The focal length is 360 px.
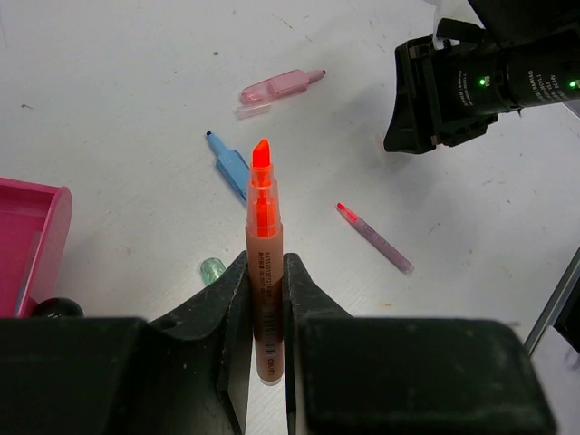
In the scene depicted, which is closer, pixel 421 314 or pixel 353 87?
pixel 421 314

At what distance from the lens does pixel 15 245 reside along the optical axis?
27.7cm

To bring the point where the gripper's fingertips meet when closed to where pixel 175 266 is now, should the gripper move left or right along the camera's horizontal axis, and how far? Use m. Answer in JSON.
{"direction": "left", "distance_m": 0.094}

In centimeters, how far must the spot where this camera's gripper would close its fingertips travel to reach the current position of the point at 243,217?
21.3

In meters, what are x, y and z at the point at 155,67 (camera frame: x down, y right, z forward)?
(-0.170, -0.142, 0.392)

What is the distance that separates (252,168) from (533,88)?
254mm

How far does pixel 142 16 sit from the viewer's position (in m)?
0.410

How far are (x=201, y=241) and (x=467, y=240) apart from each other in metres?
0.303

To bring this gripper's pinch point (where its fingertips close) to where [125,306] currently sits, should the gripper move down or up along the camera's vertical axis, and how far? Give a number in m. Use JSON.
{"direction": "down", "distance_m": 0.058}

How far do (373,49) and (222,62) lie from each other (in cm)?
21.2

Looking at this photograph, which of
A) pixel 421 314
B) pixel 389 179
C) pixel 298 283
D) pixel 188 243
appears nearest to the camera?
pixel 298 283

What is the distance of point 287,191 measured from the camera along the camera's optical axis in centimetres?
38.0

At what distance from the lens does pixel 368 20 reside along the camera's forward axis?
500 mm

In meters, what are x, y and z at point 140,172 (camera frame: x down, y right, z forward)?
(-0.047, -0.140, 0.349)

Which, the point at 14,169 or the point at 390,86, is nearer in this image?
the point at 14,169

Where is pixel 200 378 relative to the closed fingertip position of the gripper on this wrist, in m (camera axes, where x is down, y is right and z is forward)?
(0.008, -0.008, -0.094)

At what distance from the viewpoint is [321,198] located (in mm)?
387

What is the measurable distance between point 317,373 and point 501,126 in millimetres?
569

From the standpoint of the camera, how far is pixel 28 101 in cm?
34.5

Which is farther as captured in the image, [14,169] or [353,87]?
[353,87]

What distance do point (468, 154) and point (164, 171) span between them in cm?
37.6

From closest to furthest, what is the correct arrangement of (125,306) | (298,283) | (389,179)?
(298,283) → (125,306) → (389,179)

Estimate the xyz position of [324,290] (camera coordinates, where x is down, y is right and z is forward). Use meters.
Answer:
(0.069, 0.041, 0.354)

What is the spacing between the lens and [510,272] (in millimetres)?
414

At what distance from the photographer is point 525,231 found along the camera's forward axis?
0.439 m

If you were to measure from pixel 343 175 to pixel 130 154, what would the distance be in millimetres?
226

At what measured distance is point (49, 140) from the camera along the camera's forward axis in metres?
0.338
